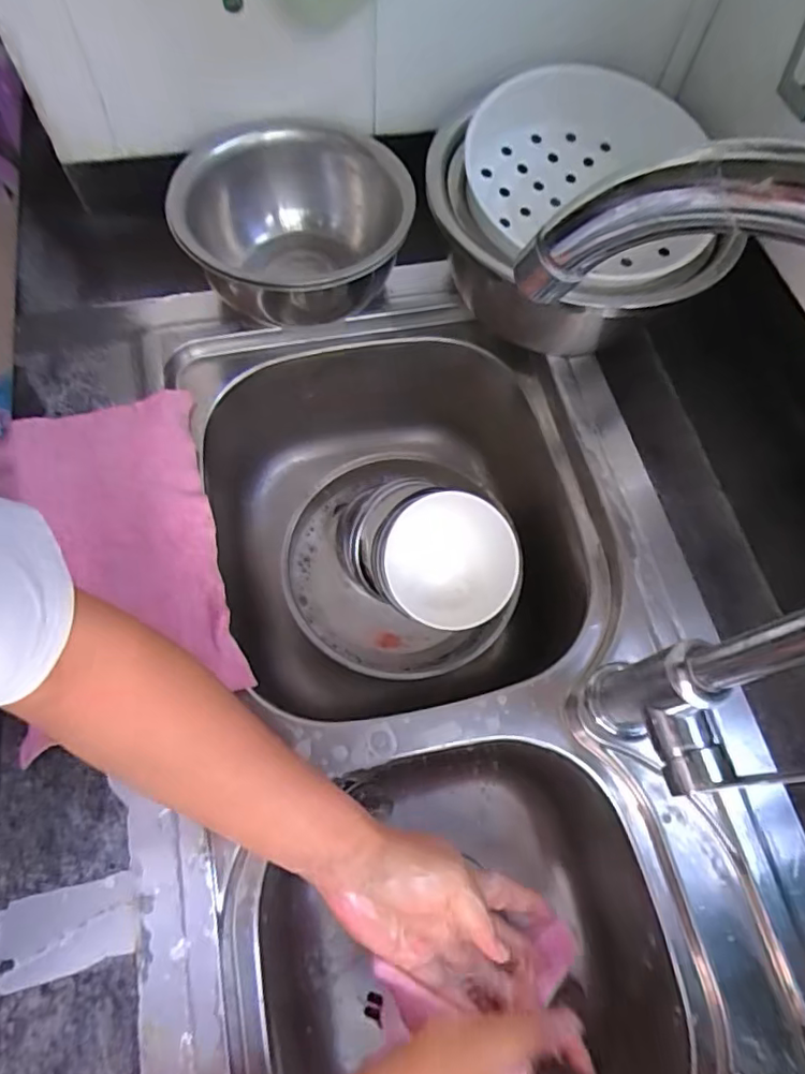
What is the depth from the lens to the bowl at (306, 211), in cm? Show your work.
Opposite edges: (164, 214), (415, 214)
True size parallel to the image plane ≈ 23.4 cm
Size in the image = 415 − 164 = 251 px
Focal length ≈ 610 px
Depth = focal length × true size ÷ size in the image = 610 × 23.4 ÷ 251 = 56.9 cm
